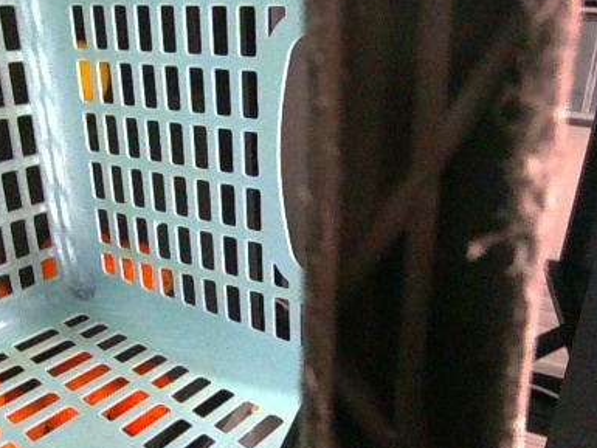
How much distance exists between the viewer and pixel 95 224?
350mm

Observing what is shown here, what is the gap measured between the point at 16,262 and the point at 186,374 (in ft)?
0.374

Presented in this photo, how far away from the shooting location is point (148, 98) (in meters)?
0.302

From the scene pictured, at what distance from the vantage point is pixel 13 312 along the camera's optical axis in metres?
0.341

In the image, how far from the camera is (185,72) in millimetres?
284

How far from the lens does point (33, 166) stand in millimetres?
335

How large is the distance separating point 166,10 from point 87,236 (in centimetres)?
14.0

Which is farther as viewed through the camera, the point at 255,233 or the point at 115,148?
the point at 115,148

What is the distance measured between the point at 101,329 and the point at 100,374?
0.123ft

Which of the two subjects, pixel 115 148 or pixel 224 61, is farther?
pixel 115 148

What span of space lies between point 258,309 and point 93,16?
0.164m

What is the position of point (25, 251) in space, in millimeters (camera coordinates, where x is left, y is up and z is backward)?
(150, -15, -343)

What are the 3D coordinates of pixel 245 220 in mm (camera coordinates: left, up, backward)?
(25, 1, -294)

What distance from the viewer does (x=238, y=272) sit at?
30.6cm

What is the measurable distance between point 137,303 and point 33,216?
2.91 inches

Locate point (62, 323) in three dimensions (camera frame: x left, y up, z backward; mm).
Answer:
(133, -56, -350)

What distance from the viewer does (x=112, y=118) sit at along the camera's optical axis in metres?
0.416

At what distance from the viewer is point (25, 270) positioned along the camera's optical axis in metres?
0.346

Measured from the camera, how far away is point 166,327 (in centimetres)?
33.6

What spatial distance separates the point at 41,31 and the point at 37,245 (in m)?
0.115
